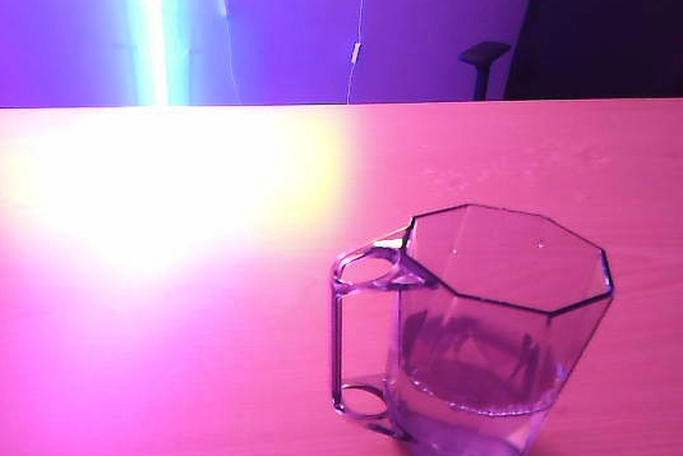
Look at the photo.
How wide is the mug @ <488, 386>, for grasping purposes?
The span of the mug @ <488, 386> from edge to edge is 9.9 centimetres.

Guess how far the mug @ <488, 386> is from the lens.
Looking through the camera, the mug @ <488, 386> is about 22.2 centimetres away.

